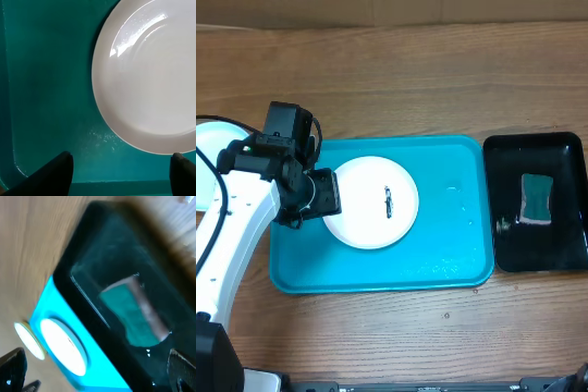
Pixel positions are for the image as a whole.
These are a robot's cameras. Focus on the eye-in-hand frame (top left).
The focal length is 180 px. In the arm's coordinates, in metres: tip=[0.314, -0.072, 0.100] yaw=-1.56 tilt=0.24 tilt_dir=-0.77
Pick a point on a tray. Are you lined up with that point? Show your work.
Tray: pixel (39, 81)
Going straight down, the gripper lands at: (105, 105)
Gap right in the picture ≈ -0.065 m
Gap up in the picture ≈ 0.023 m
Picture right, in the arm's axes = (cos(yaw), sin(yaw)) = (cos(-1.56), sin(-1.56)) = (0.011, -1.000)
Picture up, in the arm's axes = (-sin(yaw), cos(yaw)) = (1.000, 0.011)
Move = gap right × picture right + gap up × picture up = -0.065 × (0.011, -1.000) + 0.023 × (1.000, 0.011) = (0.022, 0.065) m
New position = tip + move = (0.314, -0.072) + (0.022, 0.065) = (0.336, -0.007) m
Length of the move = √(0.022² + 0.065²) = 0.069 m
Lined up (within 0.02 m)? 0.069 ≥ 0.02, so no
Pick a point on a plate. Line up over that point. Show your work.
Plate: pixel (165, 81)
Going straight down, the gripper lands at: (105, 105)
Gap right in the picture ≈ 0.066 m
Gap up in the picture ≈ 0.021 m
Picture right, in the arm's axes = (cos(yaw), sin(yaw)) = (cos(-1.56), sin(-1.56)) = (0.011, -1.000)
Picture up, in the arm's axes = (-sin(yaw), cos(yaw)) = (1.000, 0.011)
Move = gap right × picture right + gap up × picture up = 0.066 × (0.011, -1.000) + 0.021 × (1.000, 0.011) = (0.022, -0.066) m
New position = tip + move = (0.314, -0.072) + (0.022, -0.066) = (0.336, -0.138) m
Length of the move = √(0.022² + (-0.066)²) = 0.070 m
Already lined up (within 0.02 m)? 0.070 ≥ 0.02, so no
